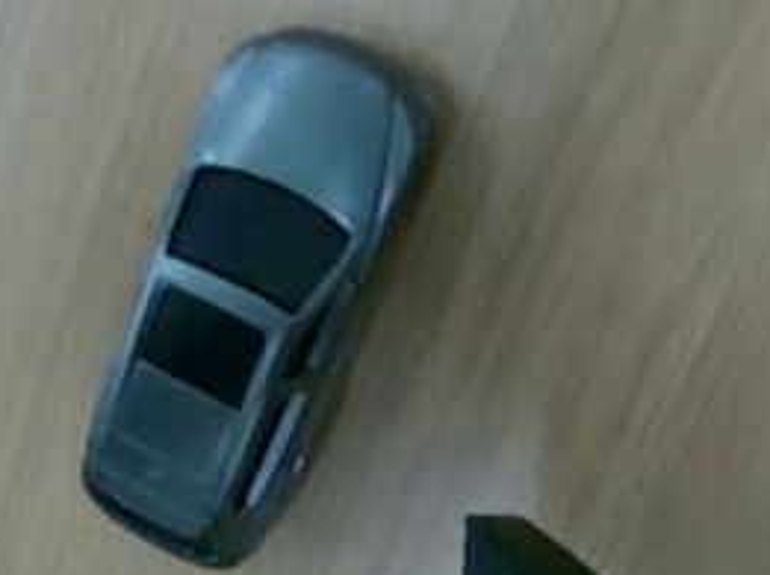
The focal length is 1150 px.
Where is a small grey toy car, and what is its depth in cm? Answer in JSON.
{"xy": [261, 290], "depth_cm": 13.2}
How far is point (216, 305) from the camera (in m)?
0.134
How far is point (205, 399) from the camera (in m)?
0.135
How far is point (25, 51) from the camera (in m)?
0.162
